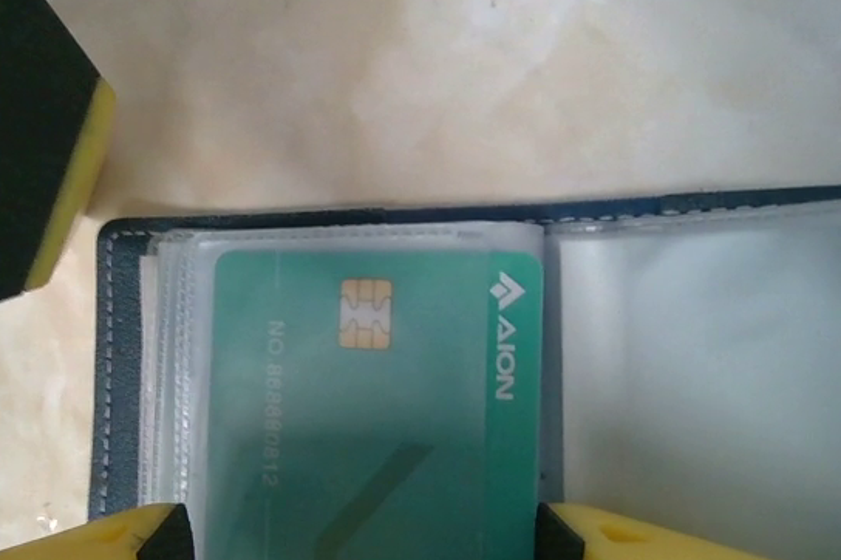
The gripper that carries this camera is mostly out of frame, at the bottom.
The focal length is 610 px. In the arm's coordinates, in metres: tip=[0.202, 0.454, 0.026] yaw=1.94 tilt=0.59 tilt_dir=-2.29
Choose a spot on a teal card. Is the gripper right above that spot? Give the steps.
Teal card: pixel (376, 438)
Going straight down, the gripper lands at: (364, 535)
Gap right in the image ~ 0.003 m
Gap up in the image ~ 0.015 m
Image right, in the arm's axes = (cos(yaw), sin(yaw)) = (cos(1.94), sin(1.94)) = (-0.361, 0.933)
Image up, in the arm's axes = (-sin(yaw), cos(yaw)) = (-0.933, -0.361)
Move = gap right * image right + gap up * image up = 0.003 * (-0.361, 0.933) + 0.015 * (-0.933, -0.361) = (-0.015, -0.003) m
Goal = tip + move = (0.202, 0.454) + (-0.015, -0.003) = (0.187, 0.451) m
Length of the move = sqrt((-0.015)**2 + (-0.003)**2) = 0.015 m
Lined up (within 0.02 m)? 0.015 < 0.02, so yes
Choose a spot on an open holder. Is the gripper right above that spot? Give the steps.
Open holder: pixel (121, 375)
Going straight down, the gripper lands at: (364, 535)
Gap right in the image ~ -0.054 m
Gap up in the image ~ 0.023 m
Image right, in the arm's axes = (cos(yaw), sin(yaw)) = (cos(1.94), sin(1.94)) = (-0.361, 0.933)
Image up, in the arm's axes = (-sin(yaw), cos(yaw)) = (-0.933, -0.361)
Move = gap right * image right + gap up * image up = -0.054 * (-0.361, 0.933) + 0.023 * (-0.933, -0.361) = (-0.002, -0.059) m
Goal = tip + move = (0.202, 0.454) + (-0.002, -0.059) = (0.200, 0.395) m
Length of the move = sqrt((-0.002)**2 + (-0.059)**2) = 0.059 m
Lined up (within 0.02 m)? 0.059 >= 0.02, so no
